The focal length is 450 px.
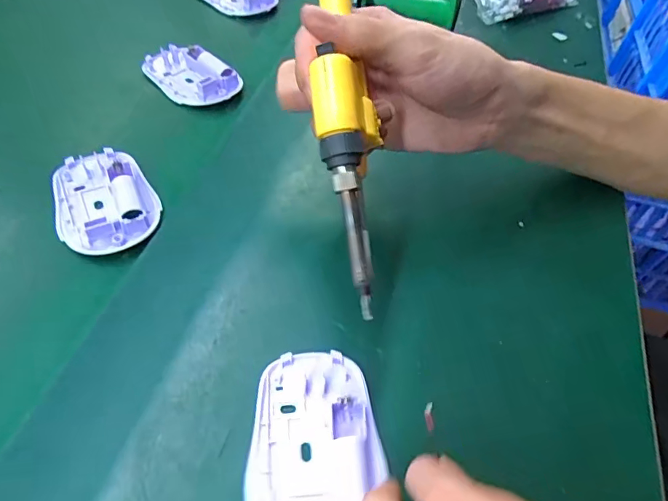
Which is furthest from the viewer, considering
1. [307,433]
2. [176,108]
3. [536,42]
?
[536,42]

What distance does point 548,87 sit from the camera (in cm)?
26.1

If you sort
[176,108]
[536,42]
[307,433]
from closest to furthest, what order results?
[307,433], [176,108], [536,42]

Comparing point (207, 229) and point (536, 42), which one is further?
point (536, 42)

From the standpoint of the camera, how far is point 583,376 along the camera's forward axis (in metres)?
0.252

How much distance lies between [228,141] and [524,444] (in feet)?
0.914

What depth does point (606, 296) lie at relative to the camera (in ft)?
0.944

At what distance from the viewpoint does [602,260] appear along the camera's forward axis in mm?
304

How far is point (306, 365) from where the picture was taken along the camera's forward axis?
0.792 ft

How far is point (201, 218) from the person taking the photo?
30.3cm

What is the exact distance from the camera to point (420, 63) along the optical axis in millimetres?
221

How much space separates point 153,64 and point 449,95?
0.283 meters

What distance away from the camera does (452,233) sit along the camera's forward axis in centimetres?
31.4

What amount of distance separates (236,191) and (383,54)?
0.474 ft

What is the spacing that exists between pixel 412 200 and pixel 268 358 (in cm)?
15.3

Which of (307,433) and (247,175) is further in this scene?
(247,175)

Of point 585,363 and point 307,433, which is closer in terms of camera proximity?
point 307,433

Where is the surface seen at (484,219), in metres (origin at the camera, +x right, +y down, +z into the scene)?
(0.107, -0.022, 0.323)

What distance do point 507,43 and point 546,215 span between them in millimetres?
238

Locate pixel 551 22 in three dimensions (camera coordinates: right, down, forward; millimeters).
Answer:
(236, -247, 494)

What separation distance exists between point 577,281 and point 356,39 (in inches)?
8.16

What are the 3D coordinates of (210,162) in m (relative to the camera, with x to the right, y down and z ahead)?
(-0.090, -0.065, 0.333)

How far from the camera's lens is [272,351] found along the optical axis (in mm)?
246
